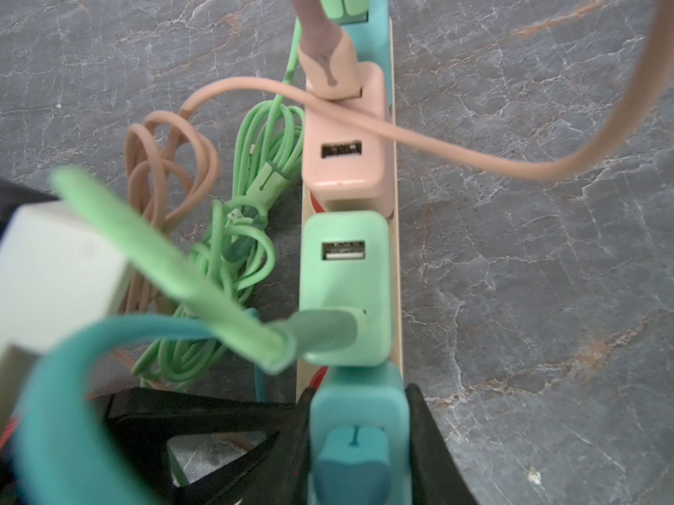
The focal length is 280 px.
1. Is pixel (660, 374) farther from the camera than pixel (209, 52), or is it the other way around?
pixel (209, 52)
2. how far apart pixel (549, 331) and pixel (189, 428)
16.2cm
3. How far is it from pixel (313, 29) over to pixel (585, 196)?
14.9cm
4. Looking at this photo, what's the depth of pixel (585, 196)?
13.5cm
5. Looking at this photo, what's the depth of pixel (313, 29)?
7.1cm
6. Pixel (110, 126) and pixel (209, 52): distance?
8.4cm
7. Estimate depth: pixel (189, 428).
11.5cm
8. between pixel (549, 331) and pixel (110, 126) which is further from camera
pixel (110, 126)
